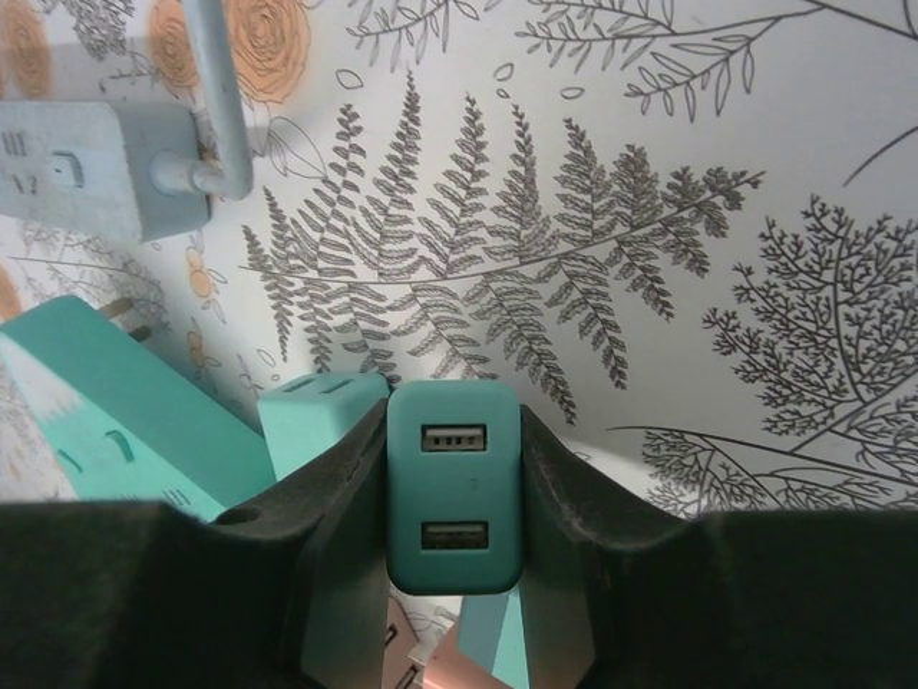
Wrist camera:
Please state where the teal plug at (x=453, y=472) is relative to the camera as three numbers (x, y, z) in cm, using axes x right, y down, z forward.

-0.2, 2.6, 11.2

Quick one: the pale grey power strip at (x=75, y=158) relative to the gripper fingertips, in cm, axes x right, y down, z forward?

-12.6, -8.0, 3.5

